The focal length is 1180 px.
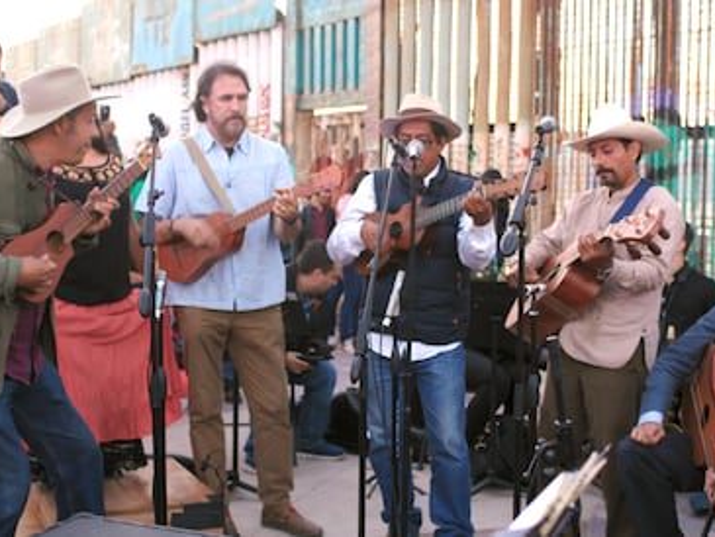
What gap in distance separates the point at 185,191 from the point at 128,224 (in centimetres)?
46

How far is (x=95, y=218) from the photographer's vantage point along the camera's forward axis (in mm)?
4490

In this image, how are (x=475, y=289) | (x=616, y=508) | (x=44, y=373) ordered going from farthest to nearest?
(x=475, y=289), (x=616, y=508), (x=44, y=373)

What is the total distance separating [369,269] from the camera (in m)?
5.09

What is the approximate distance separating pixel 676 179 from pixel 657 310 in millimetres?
6485

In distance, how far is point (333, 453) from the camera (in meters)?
7.31

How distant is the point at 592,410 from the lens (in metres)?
4.96

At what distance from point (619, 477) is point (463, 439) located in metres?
0.67

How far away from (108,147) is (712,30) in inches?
266

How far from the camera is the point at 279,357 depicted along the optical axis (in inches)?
212

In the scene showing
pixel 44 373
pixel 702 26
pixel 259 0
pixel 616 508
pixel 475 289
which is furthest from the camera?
pixel 259 0

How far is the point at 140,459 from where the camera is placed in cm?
620

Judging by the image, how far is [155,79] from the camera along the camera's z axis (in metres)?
19.9

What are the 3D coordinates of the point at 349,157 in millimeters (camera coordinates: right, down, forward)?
(-99, -1408, 15005)

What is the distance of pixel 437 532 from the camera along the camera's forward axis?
4.94m

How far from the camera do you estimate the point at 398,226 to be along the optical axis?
4.92 m

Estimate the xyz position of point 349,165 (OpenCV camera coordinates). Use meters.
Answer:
(-0.10, -1.30, 14.88)

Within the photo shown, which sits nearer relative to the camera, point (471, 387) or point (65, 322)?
point (65, 322)

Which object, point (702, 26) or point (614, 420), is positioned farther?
point (702, 26)

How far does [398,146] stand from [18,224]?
1.44 metres

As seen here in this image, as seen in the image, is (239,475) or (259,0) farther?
(259,0)

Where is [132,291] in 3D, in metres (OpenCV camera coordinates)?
(-1.18, 0.12, 6.21)

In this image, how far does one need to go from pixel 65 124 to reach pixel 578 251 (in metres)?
2.09
